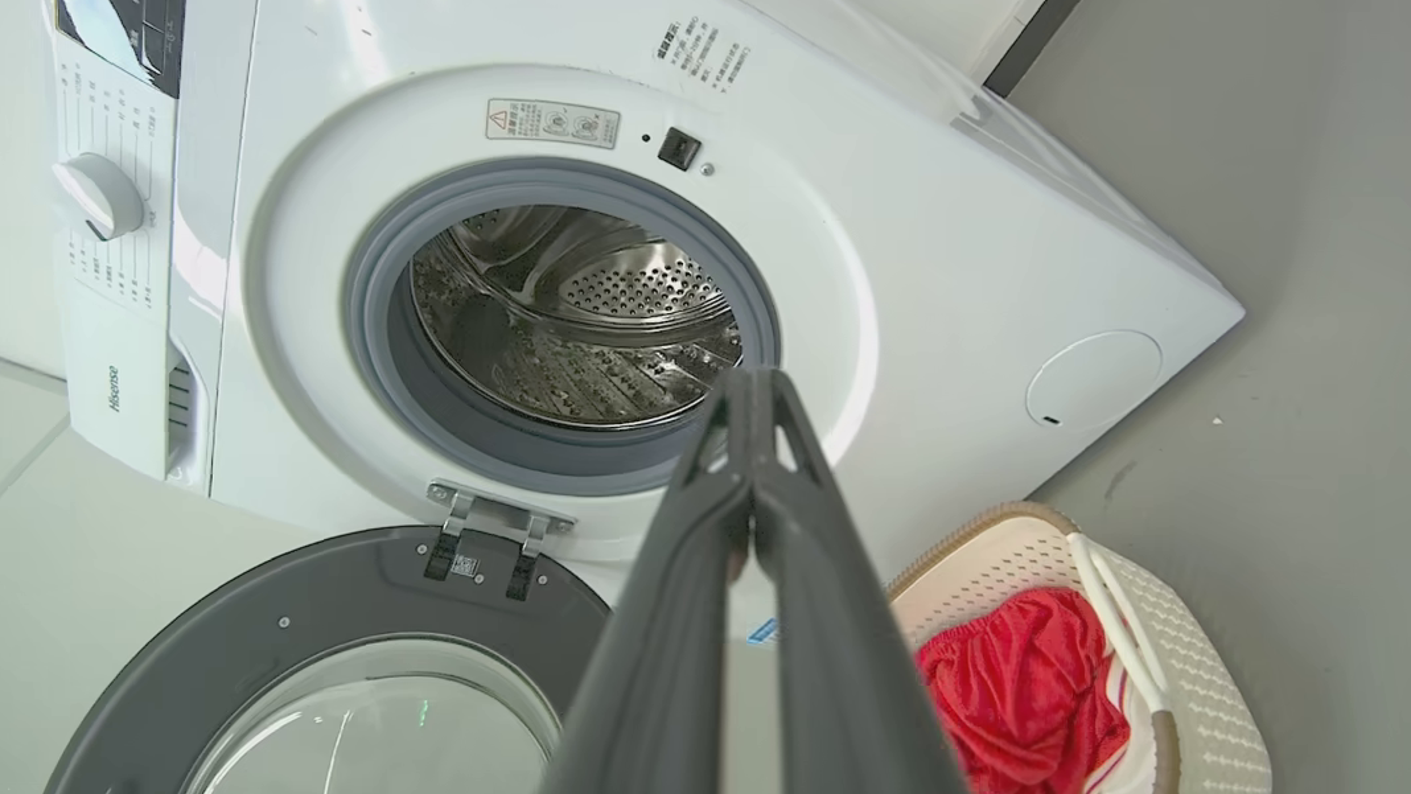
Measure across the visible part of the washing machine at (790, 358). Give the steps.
Real size ≈ 93.1 cm
Opposite edges: (66, 357), (1191, 360)
Size in the image = √((1191 - 66)² + (360 - 357)²) = 1125 px
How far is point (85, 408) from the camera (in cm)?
54.8
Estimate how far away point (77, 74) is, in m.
0.380
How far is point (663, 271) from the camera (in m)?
0.896
